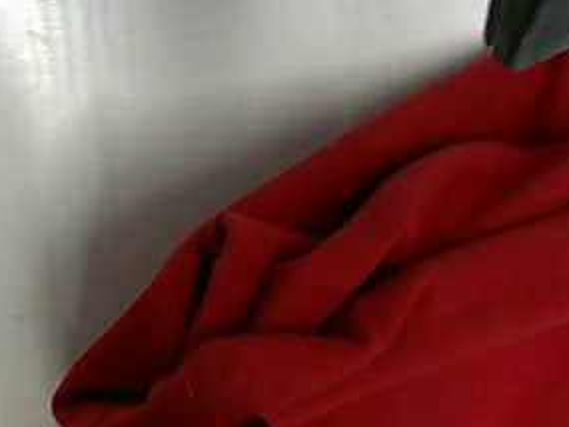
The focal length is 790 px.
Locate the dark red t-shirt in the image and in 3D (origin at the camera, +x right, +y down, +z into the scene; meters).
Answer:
(438,298), at (0.038, 0.022, 0.201)

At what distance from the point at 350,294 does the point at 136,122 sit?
65mm

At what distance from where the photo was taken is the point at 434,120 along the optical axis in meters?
0.21

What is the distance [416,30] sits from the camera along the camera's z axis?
0.702ft

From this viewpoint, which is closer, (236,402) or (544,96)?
(236,402)

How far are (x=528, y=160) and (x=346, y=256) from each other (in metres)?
0.07

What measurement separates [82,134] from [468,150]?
9.5 centimetres

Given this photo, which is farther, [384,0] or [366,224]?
[384,0]

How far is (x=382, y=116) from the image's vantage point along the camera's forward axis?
8.09 inches

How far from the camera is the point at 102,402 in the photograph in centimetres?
13.7

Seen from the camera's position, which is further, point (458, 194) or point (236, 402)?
point (458, 194)

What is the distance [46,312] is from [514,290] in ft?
0.40

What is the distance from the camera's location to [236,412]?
0.412 feet

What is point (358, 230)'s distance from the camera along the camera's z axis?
18.4 centimetres

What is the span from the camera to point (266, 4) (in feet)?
0.64

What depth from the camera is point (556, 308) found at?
0.22 meters

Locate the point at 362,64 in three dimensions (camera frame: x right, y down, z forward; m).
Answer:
(0.019, -0.037, 0.210)

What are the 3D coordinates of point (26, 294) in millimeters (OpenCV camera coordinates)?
(-65, 20, 192)
